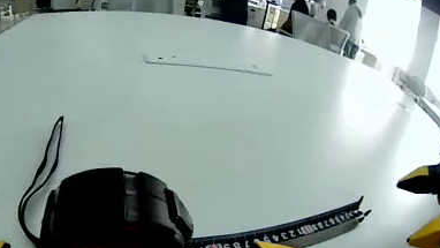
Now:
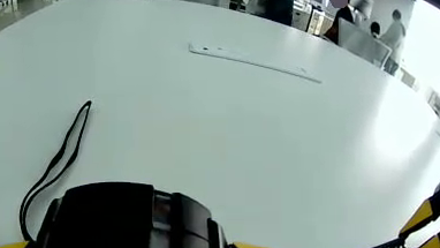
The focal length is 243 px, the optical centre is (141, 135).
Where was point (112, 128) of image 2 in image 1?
[85, 137]
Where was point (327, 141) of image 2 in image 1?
[281, 126]
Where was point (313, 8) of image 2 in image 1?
[268, 3]
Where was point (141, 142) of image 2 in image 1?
[112, 146]
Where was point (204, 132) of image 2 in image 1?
[165, 131]
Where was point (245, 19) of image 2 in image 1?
[200, 23]
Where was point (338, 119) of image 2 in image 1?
[291, 106]
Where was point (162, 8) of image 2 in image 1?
[119, 21]
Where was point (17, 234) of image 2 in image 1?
[18, 235]
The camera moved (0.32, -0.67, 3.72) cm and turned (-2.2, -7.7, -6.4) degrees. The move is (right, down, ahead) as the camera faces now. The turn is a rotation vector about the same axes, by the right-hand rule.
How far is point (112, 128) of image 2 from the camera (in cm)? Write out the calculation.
In image 1: (85, 137)
Lens distortion: small
With the camera's turn undone = (85, 137) rotated by (2.2, 7.7, 6.4) degrees = (119, 123)
Parallax in x = 119 - 112 = 7 px, too small to triangulate
Depth ≈ 24.2 cm
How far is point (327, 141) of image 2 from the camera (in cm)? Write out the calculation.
In image 1: (281, 126)
Lens distortion: too large to triangulate
Depth ≈ 25.8 cm
